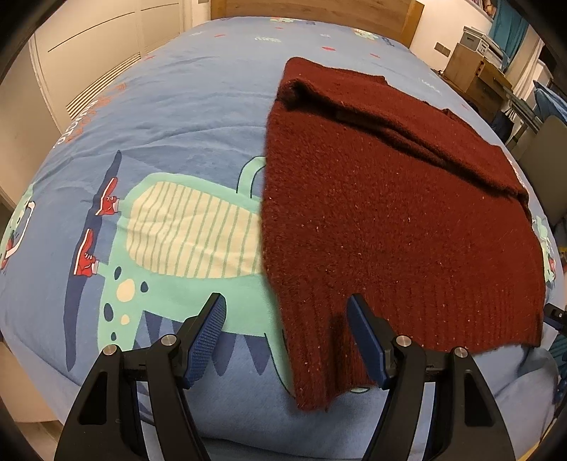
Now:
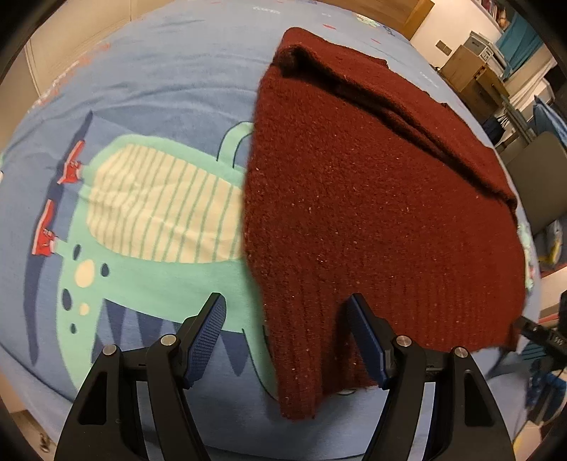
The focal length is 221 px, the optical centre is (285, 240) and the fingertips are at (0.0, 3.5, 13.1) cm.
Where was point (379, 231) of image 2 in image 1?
[381, 242]
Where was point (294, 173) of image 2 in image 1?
[302, 198]
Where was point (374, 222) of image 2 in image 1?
[376, 234]
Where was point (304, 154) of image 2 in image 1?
[310, 181]
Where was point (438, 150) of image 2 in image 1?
[439, 159]
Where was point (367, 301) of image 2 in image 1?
[369, 302]
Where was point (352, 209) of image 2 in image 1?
[355, 225]
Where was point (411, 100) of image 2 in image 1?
[409, 114]
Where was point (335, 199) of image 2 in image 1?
[339, 218]
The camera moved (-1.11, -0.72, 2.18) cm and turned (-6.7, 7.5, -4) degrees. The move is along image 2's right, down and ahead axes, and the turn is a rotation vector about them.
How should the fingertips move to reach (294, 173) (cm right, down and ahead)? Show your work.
Same point in image 1: (302, 198)
Lens distortion: small
With the camera's turn undone = (302, 198) rotated by (6.7, -7.5, 4) degrees = (277, 171)
Shift in x = 277 − 294 = -17 px
Pixels from centre = 277 − 285 = -8 px
Depth = (focal length × move right − pixels from centre × move ahead) ÷ shift = (221 × (-1.11) − (-8) × 2.18) ÷ (-17) = (-245.31 − (-17.44)) ÷ (-17) = -227.87 ÷ (-17) = 13.4 cm
Right of the camera = (x − centre x) × depth ÷ focal length = (294 − 285) × 13.4 ÷ 221 = 0.5 cm
Down from the camera = (y − centre y) × depth ÷ focal length = (173 − 240) × 13.4 ÷ 221 = -4.1 cm
From the fingertips = (right, down, depth) − fingertips = (0.5, -4.1, 13.4) − (0.0, 3.5, 13.1) = (0.5, -7.6, 0.3) cm
Would closing now pinch that exact spot? no
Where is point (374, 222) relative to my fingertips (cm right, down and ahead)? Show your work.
Same point in image 1: (376, 234)
Lens distortion: small
With the camera's turn undone = (376, 234) rotated by (6.7, -7.5, 4) degrees = (345, 214)
Shift in x = 345 − 374 = -29 px
Pixels from centre = 345 − 285 = 60 px
Depth = (focal length × move right − pixels from centre × move ahead) ÷ shift = (221 × (-1.11) − 60 × 2.18) ÷ (-29) = (-245.31 − 130.8) ÷ (-29) = -376.11 ÷ (-29) = 13.0 cm
Right of the camera ≈ 5.5 cm
Down from the camera ≈ -1.2 cm
From the fingertips = (right, down, depth) − fingertips = (5.5, -1.2, 13.0) − (0.0, 3.5, 13.1) = (5.5, -4.7, -0.1) cm
Would closing now pinch that exact spot? no
